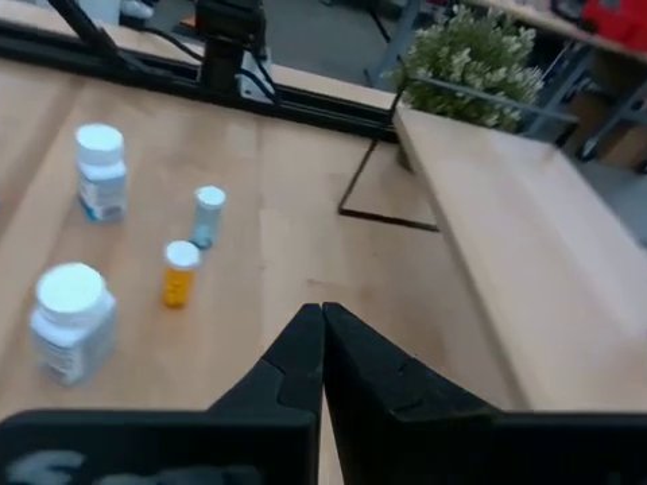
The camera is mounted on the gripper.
- Is the measured width of the cap at (100, 142) below 2 inches? Answer in JSON.
- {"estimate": true}
- Identify the direction, left or right, in which the small orange medicine bottle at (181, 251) must move to be horizontally centred in the picture. Answer in JSON.
- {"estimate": "right"}
- Which direction must the cap at (100, 142) be moved, horizontally, to be centred in the photograph? Answer in JSON.
- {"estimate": "right"}
